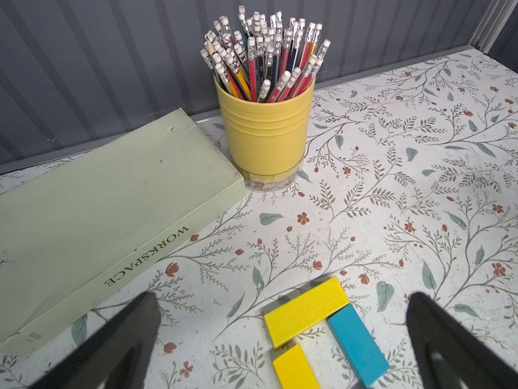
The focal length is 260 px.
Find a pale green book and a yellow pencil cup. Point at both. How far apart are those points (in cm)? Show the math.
Pale green book: pixel (75, 230), depth ~ 29.6 cm
Yellow pencil cup: pixel (264, 128), depth ~ 28.4 cm
Offset in the image plane ~ 24.0 cm
Depth offset = 29.6 - 28.4 = 1.2 cm
Total distance = sqrt(offset in the image plane**2 + depth offset**2) = sqrt(24.0**2 + 1.2**2) = 24.0 cm
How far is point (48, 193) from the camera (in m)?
0.32
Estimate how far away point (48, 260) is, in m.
0.28
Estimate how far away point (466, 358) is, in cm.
6.5
